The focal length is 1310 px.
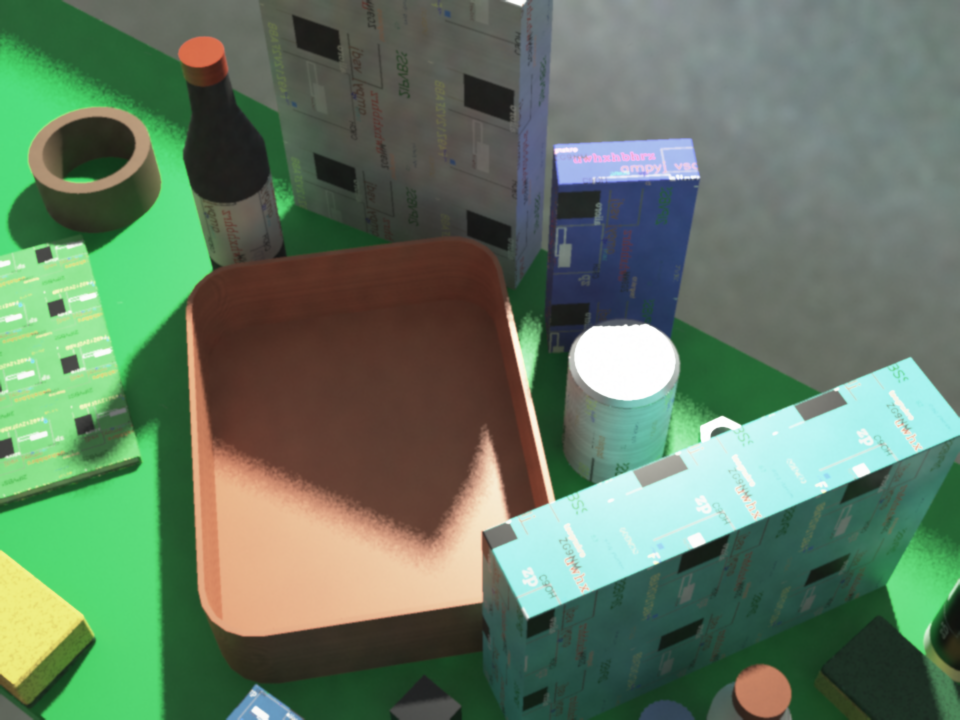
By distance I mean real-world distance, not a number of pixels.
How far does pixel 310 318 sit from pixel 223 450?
5.25 inches

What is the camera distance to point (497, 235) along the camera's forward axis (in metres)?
1.01

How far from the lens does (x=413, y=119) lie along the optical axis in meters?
0.95

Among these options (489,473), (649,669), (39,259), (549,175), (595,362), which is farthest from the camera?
(549,175)

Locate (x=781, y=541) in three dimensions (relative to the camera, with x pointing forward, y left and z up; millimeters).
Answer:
(747, -171, -103)

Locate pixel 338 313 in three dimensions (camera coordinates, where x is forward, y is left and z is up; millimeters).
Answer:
(1034, 111, 37)

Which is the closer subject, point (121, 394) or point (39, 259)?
point (121, 394)

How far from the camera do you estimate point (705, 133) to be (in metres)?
1.17

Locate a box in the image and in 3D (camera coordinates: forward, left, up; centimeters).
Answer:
(710, 547), at (70.8, -12.4, -10.1)

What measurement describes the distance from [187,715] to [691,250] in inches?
26.89

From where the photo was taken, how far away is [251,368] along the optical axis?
3.298 ft

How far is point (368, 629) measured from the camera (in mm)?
817

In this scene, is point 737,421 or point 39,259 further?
point 39,259

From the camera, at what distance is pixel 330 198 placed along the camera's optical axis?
1076 millimetres

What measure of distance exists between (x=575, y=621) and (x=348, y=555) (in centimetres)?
25.0

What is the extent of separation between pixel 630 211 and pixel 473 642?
305 millimetres

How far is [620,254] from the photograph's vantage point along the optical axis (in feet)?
3.03

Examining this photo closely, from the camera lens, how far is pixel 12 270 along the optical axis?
1055mm
